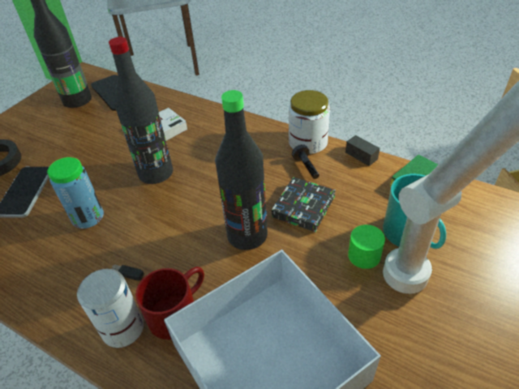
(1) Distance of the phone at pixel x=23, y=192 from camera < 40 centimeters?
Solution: Nope.
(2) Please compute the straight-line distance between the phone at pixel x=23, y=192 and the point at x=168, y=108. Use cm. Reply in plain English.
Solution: It's about 37.2 centimeters.
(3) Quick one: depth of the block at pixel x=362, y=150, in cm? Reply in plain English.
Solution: The block at pixel x=362, y=150 sits about 94.5 centimeters away.
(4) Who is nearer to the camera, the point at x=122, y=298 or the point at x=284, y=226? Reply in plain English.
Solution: That's the point at x=122, y=298.
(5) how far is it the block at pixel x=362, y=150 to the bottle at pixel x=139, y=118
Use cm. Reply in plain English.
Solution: Just about 45.2 centimeters.
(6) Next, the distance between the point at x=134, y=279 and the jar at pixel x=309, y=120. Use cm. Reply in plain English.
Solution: approx 45.8 centimeters
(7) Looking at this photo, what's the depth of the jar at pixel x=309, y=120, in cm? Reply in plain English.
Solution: It's about 92.3 centimeters away.
